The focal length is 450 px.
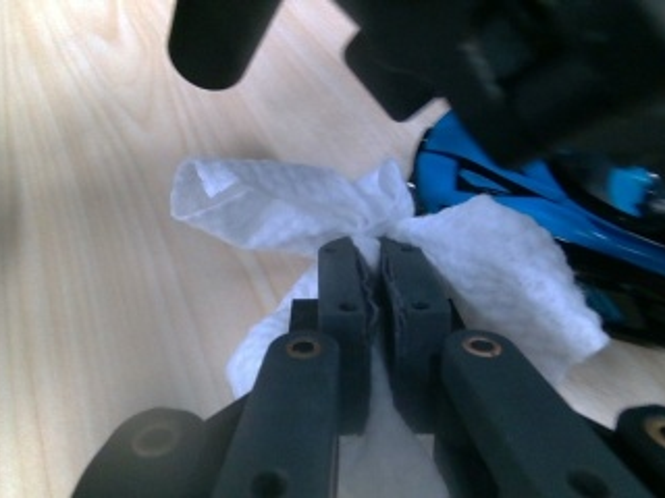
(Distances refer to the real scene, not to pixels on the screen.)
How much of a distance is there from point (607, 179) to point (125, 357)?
12.7 centimetres

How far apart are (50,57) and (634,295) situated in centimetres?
26.1

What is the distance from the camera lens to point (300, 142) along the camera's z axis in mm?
153

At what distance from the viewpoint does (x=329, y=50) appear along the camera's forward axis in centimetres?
17.5

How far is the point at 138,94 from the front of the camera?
0.616 ft

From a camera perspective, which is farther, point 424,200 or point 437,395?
point 424,200

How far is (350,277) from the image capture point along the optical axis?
79 millimetres

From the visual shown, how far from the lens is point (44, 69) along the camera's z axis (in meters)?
0.216

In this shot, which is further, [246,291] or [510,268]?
[246,291]

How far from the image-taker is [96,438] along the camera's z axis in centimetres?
11.5

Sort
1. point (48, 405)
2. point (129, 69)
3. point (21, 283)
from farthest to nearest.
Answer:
point (129, 69)
point (21, 283)
point (48, 405)

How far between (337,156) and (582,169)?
72mm

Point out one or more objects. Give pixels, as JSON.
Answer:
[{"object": "crumpled white wipe", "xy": [304, 212]}]

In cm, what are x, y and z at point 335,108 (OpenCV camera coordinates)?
(0.1, -4.9, 15.8)

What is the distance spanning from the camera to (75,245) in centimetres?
15.1

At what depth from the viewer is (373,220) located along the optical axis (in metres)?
0.093

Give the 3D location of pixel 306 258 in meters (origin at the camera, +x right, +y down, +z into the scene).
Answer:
(-0.007, 0.003, 0.122)

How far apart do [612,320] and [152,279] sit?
0.398 ft
